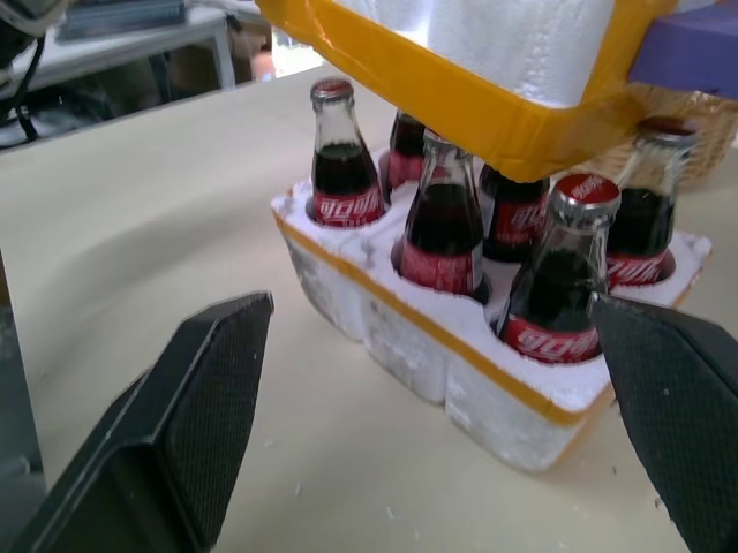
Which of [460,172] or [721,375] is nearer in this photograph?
[721,375]

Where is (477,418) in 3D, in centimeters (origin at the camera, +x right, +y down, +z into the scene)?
(7.0, 8.8, 28.2)

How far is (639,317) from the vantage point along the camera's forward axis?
0.083m

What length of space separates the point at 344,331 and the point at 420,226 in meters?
0.136

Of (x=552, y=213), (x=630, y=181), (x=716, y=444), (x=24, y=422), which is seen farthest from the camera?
(x=24, y=422)

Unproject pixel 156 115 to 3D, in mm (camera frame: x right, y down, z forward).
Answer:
(-327, -251, 702)

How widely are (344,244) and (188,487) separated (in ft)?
0.796

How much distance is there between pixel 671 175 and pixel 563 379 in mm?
123

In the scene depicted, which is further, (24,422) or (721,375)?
(24,422)

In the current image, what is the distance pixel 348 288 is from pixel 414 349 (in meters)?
0.062

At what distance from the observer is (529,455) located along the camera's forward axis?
262 mm

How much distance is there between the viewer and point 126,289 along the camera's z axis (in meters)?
0.428

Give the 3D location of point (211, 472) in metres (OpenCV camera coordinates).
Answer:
(-0.023, 0.030, 0.068)

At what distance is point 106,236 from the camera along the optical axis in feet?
1.600

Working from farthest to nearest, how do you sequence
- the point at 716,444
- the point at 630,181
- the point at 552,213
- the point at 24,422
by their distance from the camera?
the point at 24,422
the point at 630,181
the point at 552,213
the point at 716,444

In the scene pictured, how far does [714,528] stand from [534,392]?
0.162m

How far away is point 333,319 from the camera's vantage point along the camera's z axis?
371mm

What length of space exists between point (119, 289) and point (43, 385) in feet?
0.350

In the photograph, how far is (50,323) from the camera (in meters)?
0.402

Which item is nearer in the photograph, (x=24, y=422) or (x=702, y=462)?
(x=702, y=462)

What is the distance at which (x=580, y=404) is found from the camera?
21.4 cm

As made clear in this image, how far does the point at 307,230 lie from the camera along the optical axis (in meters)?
0.321

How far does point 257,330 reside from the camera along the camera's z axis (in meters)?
0.088
